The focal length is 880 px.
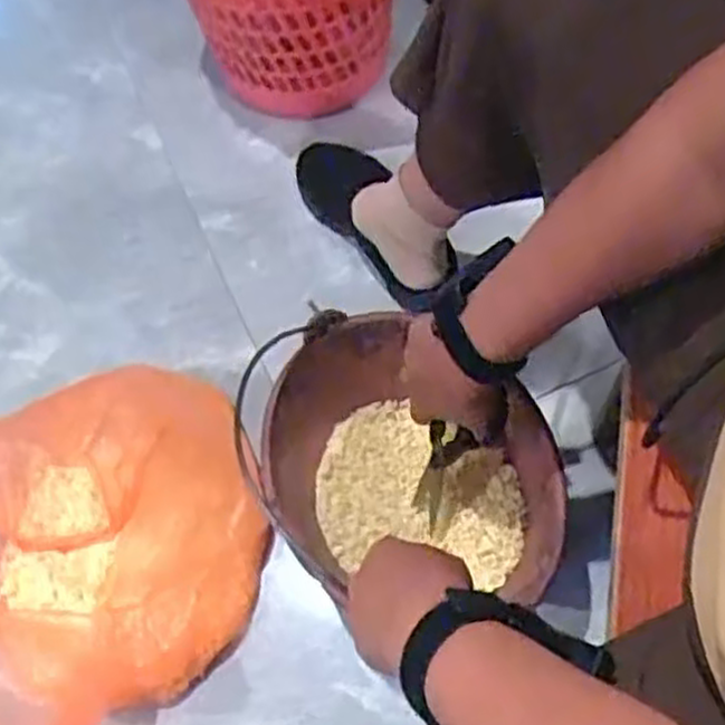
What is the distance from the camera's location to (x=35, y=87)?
3.537 ft

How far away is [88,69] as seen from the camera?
42.03 inches

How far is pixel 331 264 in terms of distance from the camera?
3.194 ft

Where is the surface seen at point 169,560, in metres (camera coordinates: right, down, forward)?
(-0.161, 0.168, 0.747)

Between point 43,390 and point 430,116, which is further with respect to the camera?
point 43,390

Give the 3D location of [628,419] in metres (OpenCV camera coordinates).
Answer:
(0.183, 0.040, 0.592)

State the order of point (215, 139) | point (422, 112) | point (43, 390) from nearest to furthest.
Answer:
point (422, 112)
point (43, 390)
point (215, 139)

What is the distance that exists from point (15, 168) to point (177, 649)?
0.53m

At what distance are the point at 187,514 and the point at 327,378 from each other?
0.16 meters

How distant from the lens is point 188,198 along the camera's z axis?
0.99 metres

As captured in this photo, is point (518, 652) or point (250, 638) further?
point (250, 638)

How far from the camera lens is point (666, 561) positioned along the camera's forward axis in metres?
0.56

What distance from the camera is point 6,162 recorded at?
980mm

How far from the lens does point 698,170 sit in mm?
418

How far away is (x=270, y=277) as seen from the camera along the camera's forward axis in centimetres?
97.1

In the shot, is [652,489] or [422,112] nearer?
[652,489]

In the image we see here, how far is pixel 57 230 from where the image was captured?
94.0cm

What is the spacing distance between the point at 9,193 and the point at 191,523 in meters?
0.44

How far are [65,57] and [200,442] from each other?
0.58 meters

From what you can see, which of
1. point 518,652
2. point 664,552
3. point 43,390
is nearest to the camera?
point 518,652

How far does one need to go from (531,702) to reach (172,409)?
1.579ft

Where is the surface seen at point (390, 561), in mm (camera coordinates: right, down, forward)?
(16, 115, 502)

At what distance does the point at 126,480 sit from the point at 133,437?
0.04m
